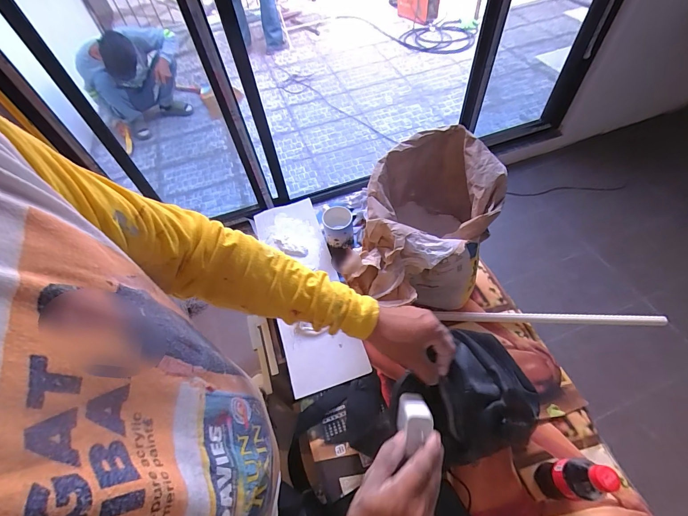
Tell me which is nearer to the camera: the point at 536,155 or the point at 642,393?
the point at 642,393

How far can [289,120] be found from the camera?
98.62 inches

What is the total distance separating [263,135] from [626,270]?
79.23 inches

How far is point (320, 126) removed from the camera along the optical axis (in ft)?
7.872

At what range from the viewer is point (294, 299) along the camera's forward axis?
0.402m

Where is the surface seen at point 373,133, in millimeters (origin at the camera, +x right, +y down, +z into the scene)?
(207, -887, 2363)

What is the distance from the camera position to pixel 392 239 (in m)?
0.595

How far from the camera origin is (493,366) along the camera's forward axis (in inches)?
20.68

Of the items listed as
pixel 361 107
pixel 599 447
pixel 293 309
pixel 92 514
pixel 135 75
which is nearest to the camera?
pixel 92 514

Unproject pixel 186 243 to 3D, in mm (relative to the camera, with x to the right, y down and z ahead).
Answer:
(-163, -15, 344)

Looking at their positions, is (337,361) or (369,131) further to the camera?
(369,131)

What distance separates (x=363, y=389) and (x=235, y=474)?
47.0 centimetres

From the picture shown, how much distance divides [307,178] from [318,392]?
1601 millimetres

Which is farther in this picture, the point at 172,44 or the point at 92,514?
the point at 172,44

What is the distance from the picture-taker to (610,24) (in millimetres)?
1733

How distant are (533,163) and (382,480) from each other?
2.434 meters

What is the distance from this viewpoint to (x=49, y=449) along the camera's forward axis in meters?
0.163

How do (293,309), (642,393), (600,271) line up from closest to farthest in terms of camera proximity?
(293,309)
(642,393)
(600,271)

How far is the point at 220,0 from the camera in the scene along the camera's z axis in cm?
100.4

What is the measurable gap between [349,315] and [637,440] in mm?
1657

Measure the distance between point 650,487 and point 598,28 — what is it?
83.87 inches

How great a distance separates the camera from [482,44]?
155.1 cm

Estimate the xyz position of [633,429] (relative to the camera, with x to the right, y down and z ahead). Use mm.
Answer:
(1197, 707, 1374)
